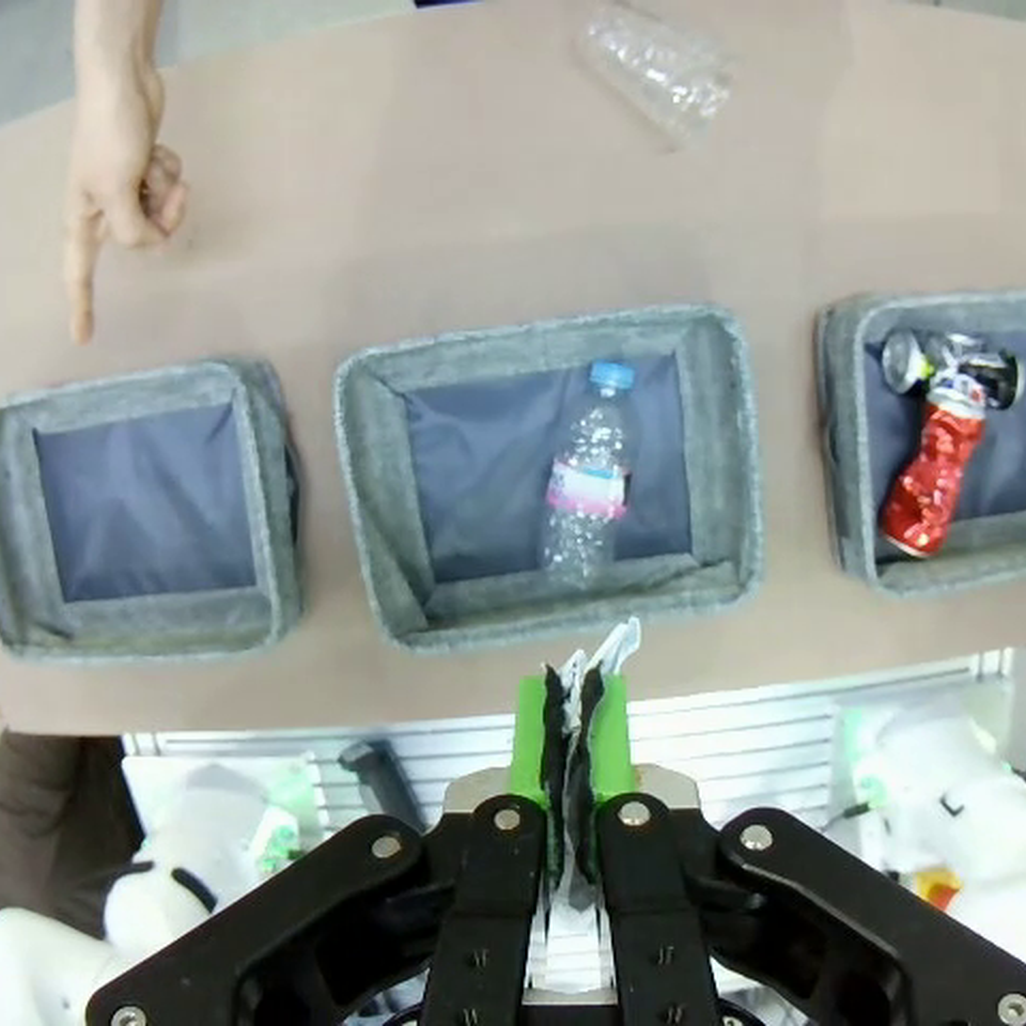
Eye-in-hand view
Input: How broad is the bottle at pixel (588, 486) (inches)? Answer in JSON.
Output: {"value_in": 2}
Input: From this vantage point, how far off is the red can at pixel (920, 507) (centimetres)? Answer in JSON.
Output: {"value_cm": 55}
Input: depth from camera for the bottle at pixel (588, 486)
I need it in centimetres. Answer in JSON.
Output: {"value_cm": 56}
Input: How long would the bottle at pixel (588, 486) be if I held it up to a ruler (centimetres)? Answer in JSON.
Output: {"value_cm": 16}
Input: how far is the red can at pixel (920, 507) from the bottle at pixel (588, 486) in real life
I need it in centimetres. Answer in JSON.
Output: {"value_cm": 26}
